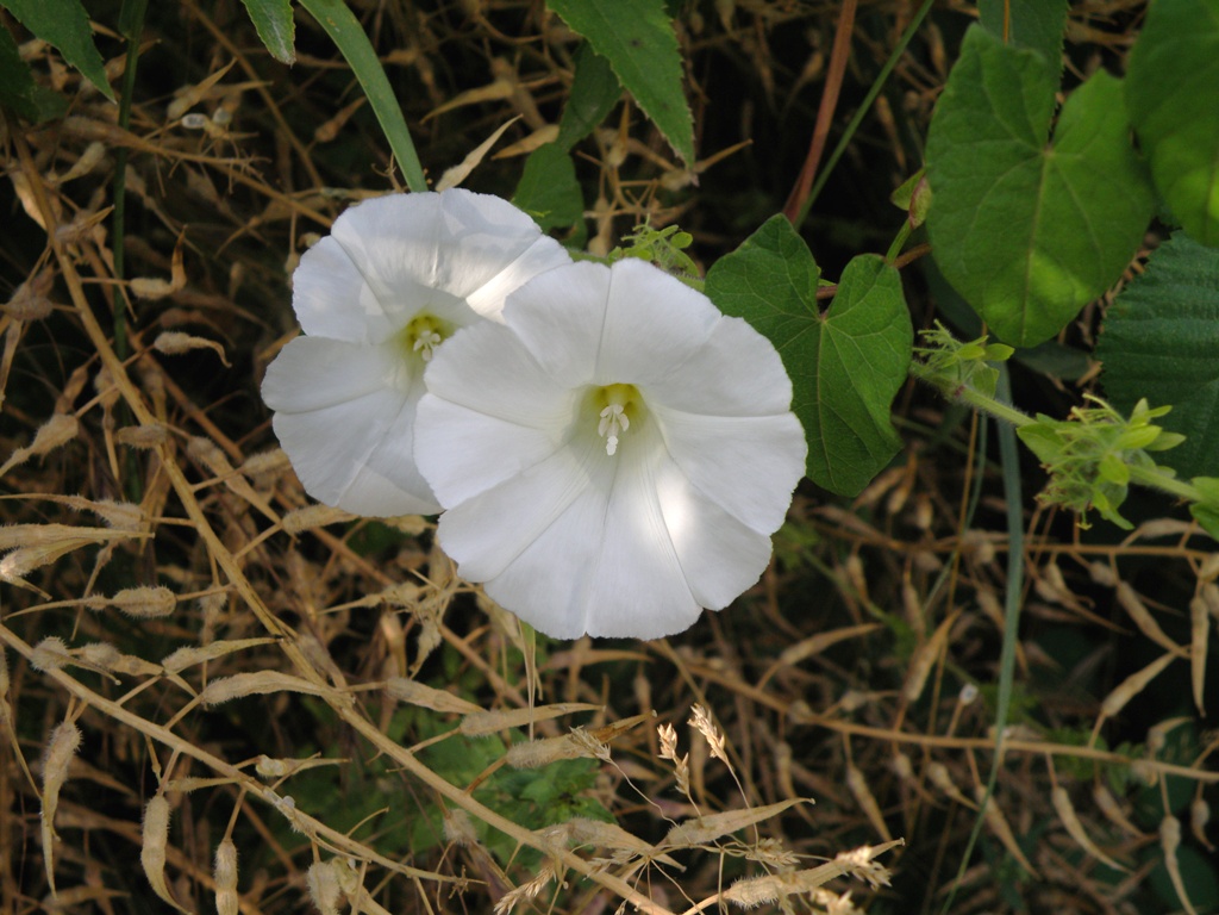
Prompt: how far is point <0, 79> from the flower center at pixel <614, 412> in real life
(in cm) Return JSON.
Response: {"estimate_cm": 12.4}

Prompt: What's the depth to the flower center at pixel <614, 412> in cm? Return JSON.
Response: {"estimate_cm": 25.9}

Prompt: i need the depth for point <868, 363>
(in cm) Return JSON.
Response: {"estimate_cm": 25.0}

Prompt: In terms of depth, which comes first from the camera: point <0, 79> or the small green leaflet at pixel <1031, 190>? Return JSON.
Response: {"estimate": "small green leaflet at pixel <1031, 190>"}

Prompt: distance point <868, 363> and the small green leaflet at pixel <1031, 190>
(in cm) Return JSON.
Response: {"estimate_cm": 3.7}

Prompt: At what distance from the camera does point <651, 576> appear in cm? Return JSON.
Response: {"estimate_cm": 25.0}

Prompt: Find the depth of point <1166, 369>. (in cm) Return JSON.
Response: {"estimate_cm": 27.8}

